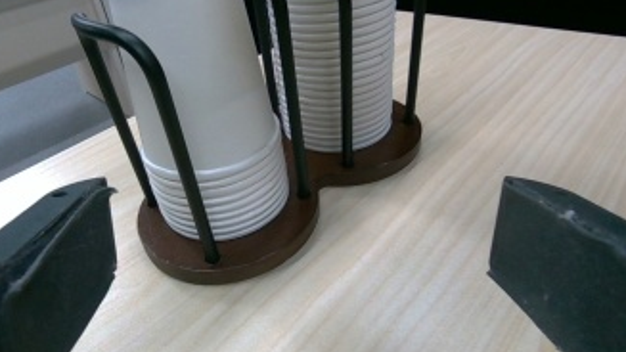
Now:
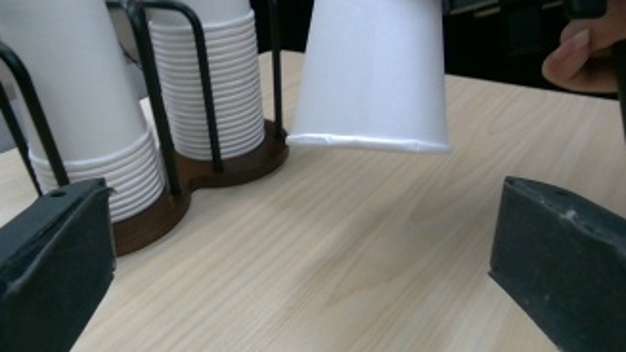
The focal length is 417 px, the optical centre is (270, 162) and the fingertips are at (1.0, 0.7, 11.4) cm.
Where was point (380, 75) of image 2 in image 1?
out of view
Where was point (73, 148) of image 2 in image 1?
[204, 155]
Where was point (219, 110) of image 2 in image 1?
[356, 93]
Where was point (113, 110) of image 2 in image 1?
[246, 107]
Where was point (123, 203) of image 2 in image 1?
[250, 216]
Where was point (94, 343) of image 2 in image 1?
out of view
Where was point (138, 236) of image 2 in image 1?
[273, 254]
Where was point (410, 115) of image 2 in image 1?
out of view
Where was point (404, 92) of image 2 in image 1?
out of view
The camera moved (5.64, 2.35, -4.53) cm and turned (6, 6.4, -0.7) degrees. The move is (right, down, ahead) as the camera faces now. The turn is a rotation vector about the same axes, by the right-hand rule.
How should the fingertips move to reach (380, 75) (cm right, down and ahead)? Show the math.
Same point in image 1: out of view, so can't triangulate
Depth by eye: about 16.6 cm
Right of the camera = (x - centre x) * depth / focal length = (380 - 270) * 16.6 / 417 = 4.4 cm
Down from the camera = (y - centre y) * depth / focal length = (75 - 162) * 16.6 / 417 = -3.5 cm
Offset = (right, down, depth) - fingertips = (4.4, -3.5, 16.6) - (1.0, 0.7, 11.4) = (3.4, -4.2, 5.2) cm
Between the fingers? no
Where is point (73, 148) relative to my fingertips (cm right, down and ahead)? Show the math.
Same point in image 1: (204, 155)
Lens distortion: small
Corrected for the turn = (204, 155) rotated by (-6, -6.4, 0.7) degrees = (155, 198)
Disparity in x = 155 - 73 = 82 px
Pixels from centre = 155 - 270 = -115 px
Depth = (focal length * move right - pixels from centre * move ahead) / disparity = (417 * 5.64 - (-115) * (-4.53)) / 82 = (2351.88 - 520.95) / 82 = 1830.93 / 82 = 22.3 cm
Right of the camera = (x - centre x) * depth / focal length = (73 - 270) * 22.3 / 417 = -10.5 cm
Down from the camera = (y - centre y) * depth / focal length = (148 - 162) * 22.3 / 417 = -0.7 cm
Offset = (right, down, depth) - fingertips = (-10.5, -0.7, 22.3) - (1.0, 0.7, 11.4) = (-11.5, -1.4, 10.9) cm
Between the fingers? no
